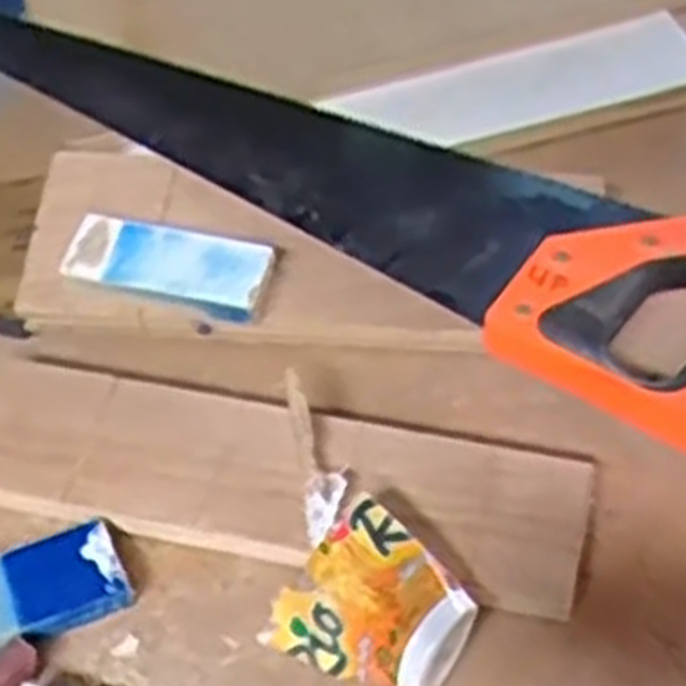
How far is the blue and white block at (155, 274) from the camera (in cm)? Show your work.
Edge pixels: (67, 247), (263, 287)
Real size: about 9.5 cm
Apparent size = sqrt((263 - 67)^2 + (287 - 247)^2) = 200 px
Focal length: about 1230 px
Distance = focal length * real size / apparent size = 1230 * 9.5 / 200 = 58.4 cm
